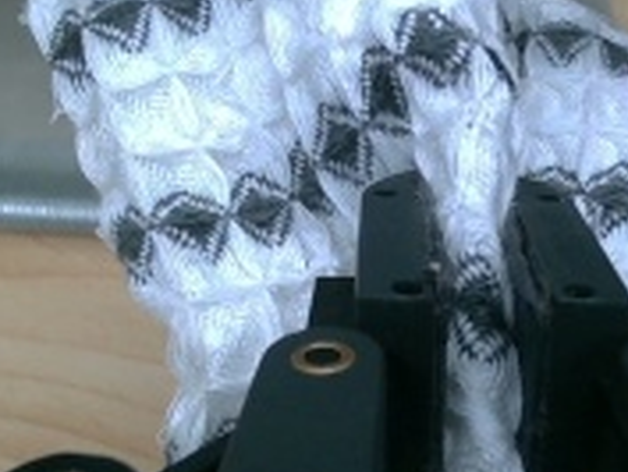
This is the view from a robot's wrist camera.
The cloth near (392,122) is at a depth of 105 millimetres.
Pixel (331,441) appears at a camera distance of 62 millimetres.
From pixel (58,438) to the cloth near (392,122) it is 135 millimetres.
